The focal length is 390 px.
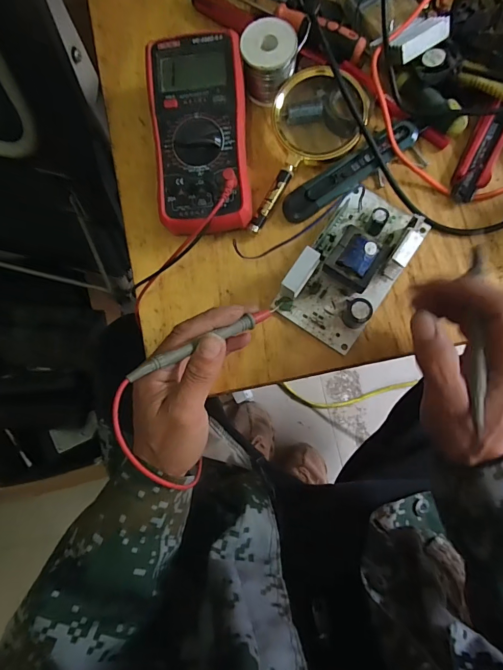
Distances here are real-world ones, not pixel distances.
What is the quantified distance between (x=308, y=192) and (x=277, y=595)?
35.0 cm

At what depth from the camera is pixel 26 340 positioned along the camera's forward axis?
67.1cm

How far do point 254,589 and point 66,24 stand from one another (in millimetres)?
529

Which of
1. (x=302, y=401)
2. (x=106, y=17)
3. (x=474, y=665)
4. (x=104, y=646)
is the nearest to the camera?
(x=474, y=665)

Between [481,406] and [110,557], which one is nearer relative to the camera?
[481,406]

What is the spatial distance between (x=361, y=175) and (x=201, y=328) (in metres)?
0.225

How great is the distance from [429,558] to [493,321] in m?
0.249

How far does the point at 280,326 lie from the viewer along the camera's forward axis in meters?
0.369

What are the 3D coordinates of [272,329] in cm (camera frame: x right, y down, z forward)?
(2.0, -0.5, 37.1)

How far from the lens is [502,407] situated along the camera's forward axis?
9.89 inches

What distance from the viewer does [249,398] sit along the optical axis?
0.872 m

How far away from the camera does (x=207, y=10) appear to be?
416 millimetres

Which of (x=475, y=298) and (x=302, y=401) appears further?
(x=302, y=401)

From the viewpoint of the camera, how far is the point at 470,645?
10.06 inches

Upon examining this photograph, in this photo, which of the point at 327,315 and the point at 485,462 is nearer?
the point at 485,462

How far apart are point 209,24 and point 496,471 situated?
1.667 feet

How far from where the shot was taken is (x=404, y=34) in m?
0.353

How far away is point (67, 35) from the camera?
0.372 m

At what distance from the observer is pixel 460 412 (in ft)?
0.828

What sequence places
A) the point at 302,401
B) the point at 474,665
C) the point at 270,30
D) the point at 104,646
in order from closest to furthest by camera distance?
the point at 474,665
the point at 104,646
the point at 270,30
the point at 302,401

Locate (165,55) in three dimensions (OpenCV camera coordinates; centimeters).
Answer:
(-8.1, -26.3, 36.3)

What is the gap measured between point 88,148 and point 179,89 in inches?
4.85

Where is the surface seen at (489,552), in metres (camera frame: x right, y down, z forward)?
(0.168, 0.153, 0.271)
